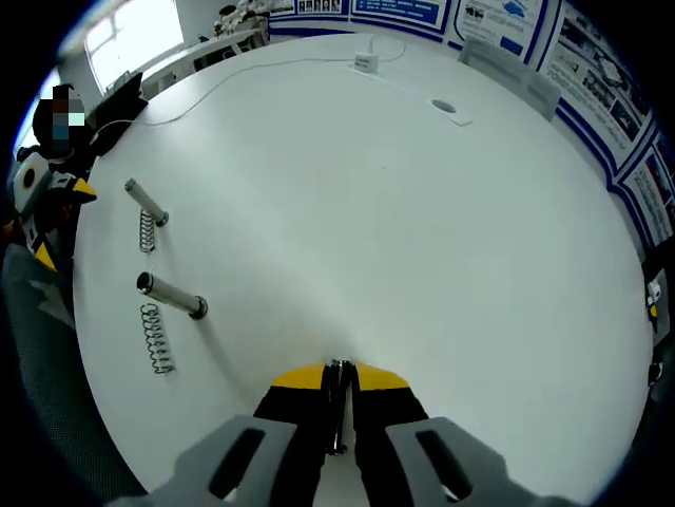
Prompt: Going by depth from the camera, is the point at 269,438 the nearer one relative to the point at 432,350?
1) Yes 2) No
Response: 1) Yes

Prompt: Which object has the greater depth, the point at 505,150 or the point at 278,145?
1) the point at 278,145 2) the point at 505,150
Response: 2) the point at 505,150

Prompt: What's the distance from my viewpoint to the point at 397,102?
1) 14.3 centimeters 2) 24.7 centimeters
Response: 2) 24.7 centimeters

Prompt: The point at 411,102 nearer to the lens than the point at 245,203?
1) Yes 2) No
Response: 2) No

Prompt: What is the Euclidean distance between the point at 397,102 and the point at 269,438?
1) 20.1 centimeters 2) 35.1 centimeters
Response: 2) 35.1 centimeters

Prompt: What's the distance between the point at 432,350 and the point at 411,102?
1) 31.4 centimeters 2) 16.2 centimeters 3) 8.3 centimeters 4) 61.0 centimeters
Response: 1) 31.4 centimeters

